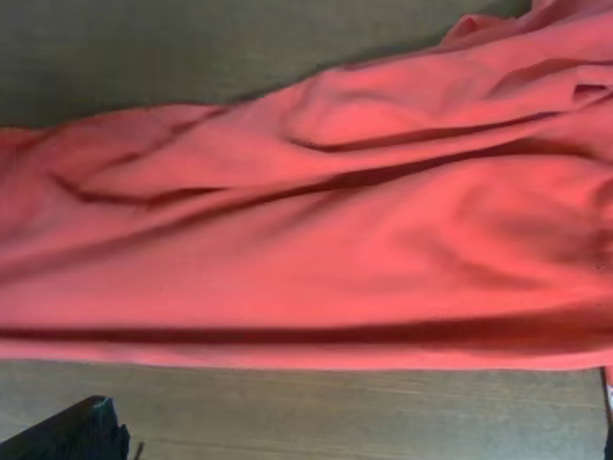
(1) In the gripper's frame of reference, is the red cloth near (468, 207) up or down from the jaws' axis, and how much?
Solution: 6.2 cm down
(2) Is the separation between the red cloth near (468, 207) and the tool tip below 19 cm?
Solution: no
